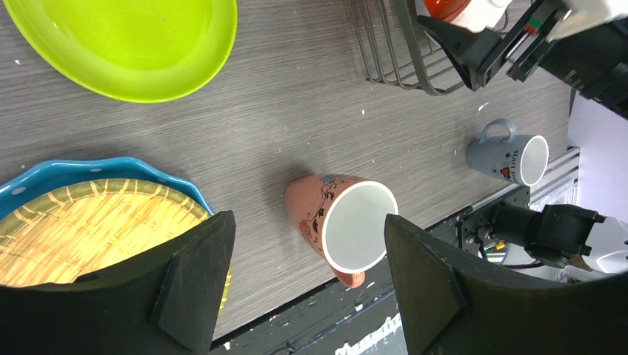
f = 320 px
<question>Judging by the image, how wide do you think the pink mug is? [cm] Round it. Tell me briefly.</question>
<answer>8 centimeters, roughly.</answer>
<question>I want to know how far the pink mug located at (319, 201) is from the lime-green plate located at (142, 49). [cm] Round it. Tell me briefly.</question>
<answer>Somewhere around 19 centimeters.</answer>
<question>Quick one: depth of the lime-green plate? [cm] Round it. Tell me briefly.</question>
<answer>I'd say 25 centimeters.</answer>
